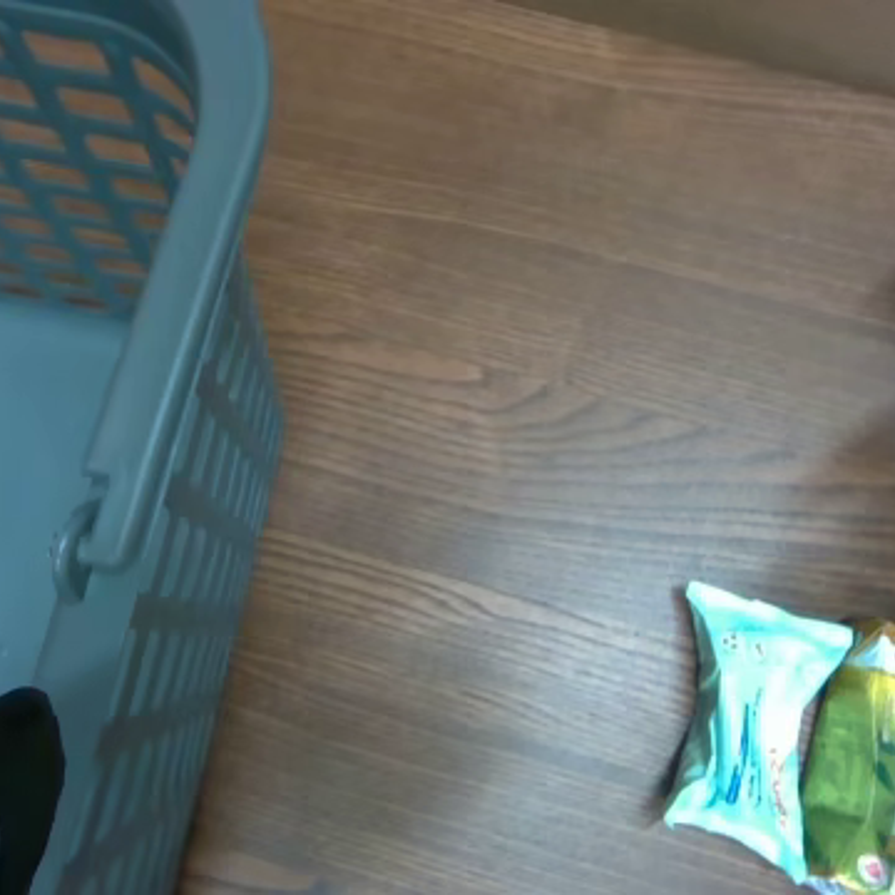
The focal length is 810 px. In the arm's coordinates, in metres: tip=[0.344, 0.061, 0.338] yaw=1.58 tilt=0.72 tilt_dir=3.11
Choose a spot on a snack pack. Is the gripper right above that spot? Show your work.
Snack pack: pixel (774, 650)
Where the gripper would land: (441, 684)
Gap right in the picture ≈ 0.171 m
Gap up in the picture ≈ 0.019 m
Picture right, in the arm's axes = (cos(yaw), sin(yaw)) = (cos(1.58), sin(1.58)) = (-0.009, 1.000)
Picture up, in the arm's axes = (-sin(yaw), cos(yaw)) = (-1.000, -0.009)
Move = gap right × picture right + gap up × picture up = 0.171 × (-0.009, 1.000) + 0.019 × (-1.000, -0.009) = (-0.021, 0.171) m
Goal = tip + move = (0.344, 0.061) + (-0.021, 0.171) = (0.323, 0.232) m
Length of the move = √((-0.021)² + 0.171²) = 0.172 m
Lined up (within 0.02 m)? 0.172 ≥ 0.02, so no
